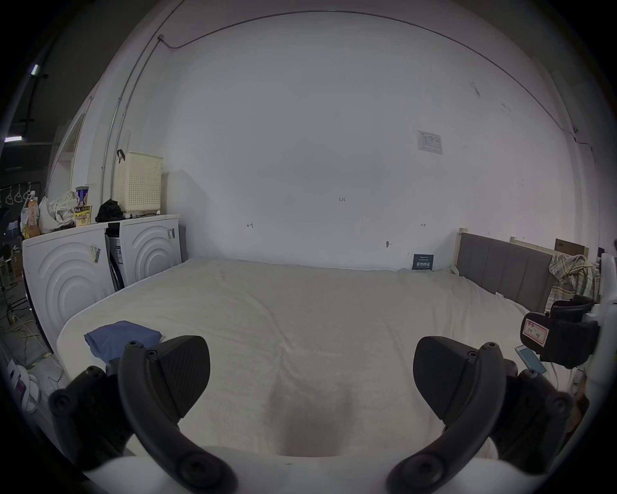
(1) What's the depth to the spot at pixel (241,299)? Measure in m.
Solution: 0.688 m or so.
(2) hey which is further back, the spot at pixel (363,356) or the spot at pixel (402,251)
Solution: I think the spot at pixel (402,251).
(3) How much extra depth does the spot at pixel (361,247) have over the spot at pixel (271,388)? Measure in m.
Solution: Around 0.914 m deeper.
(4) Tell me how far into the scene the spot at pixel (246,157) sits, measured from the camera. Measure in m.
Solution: 1.199 m, roughly.
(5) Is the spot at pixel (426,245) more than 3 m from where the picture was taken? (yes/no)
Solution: no
